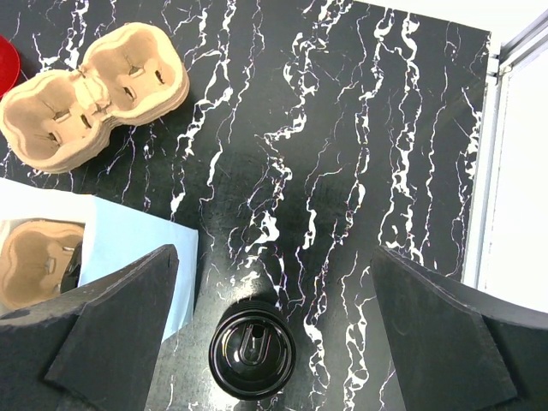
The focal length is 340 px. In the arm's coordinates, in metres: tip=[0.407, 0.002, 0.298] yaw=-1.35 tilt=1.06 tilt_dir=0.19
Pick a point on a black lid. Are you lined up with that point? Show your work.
Black lid: at (252, 348)
Spot straight below the gripper: (267, 266)
Offset right in the image: about -0.017 m
Offset up in the image: about -0.087 m
Image right, in the arm's axes = (cos(yaw), sin(yaw)) = (cos(-1.35), sin(-1.35)) = (0.219, -0.976)
Image up, in the arm's axes = (-sin(yaw), cos(yaw)) = (0.976, 0.219)
Move = offset right * image right + offset up * image up = -0.017 * (0.219, -0.976) + (-0.087) * (0.976, 0.219) = (-0.089, -0.002) m
New position = tip + move = (0.407, 0.002) + (-0.089, -0.002) = (0.318, 0.000) m
Distance to move = sqrt((-0.089)^2 + (-0.002)^2) = 0.089 m
Lined up (within 0.02 m)? 0.089 >= 0.02, so no
